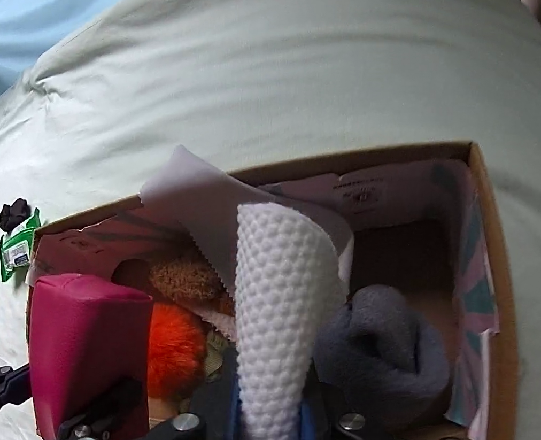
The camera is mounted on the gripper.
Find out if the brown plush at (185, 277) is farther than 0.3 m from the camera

no

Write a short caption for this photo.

Soft items in an open cardboard box

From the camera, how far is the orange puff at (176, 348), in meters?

0.204 m

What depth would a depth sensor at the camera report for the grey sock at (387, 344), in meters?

0.142 m

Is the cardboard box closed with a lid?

No, the box is open at the top.

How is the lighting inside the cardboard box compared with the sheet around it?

The inside of the box is darker and more shadowed than the sheet around it.

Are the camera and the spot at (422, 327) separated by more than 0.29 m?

no

